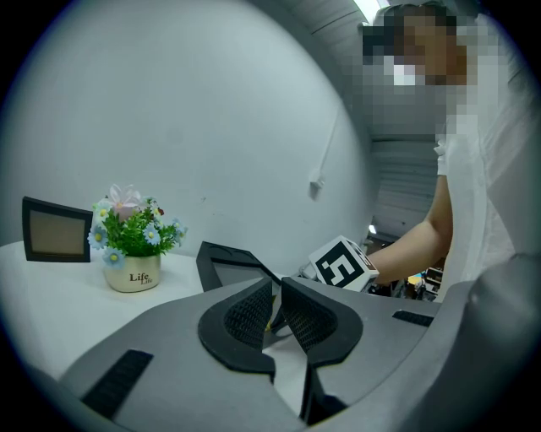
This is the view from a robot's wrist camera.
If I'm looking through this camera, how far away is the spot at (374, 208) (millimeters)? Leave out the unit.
1951

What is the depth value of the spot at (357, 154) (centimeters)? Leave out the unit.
112.4

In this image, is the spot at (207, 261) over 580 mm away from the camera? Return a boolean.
false

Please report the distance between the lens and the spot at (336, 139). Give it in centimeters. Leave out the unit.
82.6

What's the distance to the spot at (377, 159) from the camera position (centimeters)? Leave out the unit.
167.2

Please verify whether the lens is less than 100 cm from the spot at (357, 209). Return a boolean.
false

